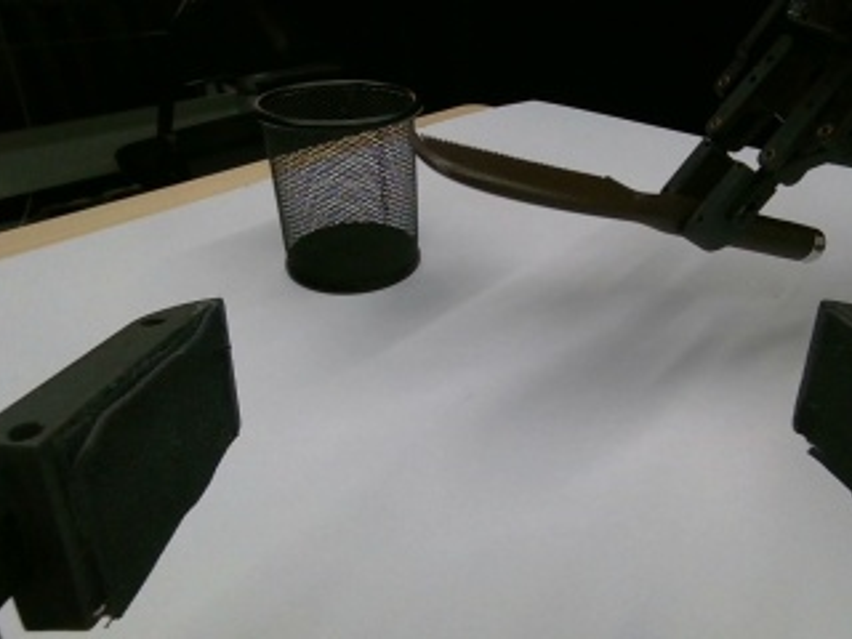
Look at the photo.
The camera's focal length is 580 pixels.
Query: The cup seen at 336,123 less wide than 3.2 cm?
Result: no
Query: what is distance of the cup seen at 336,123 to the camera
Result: 28 cm
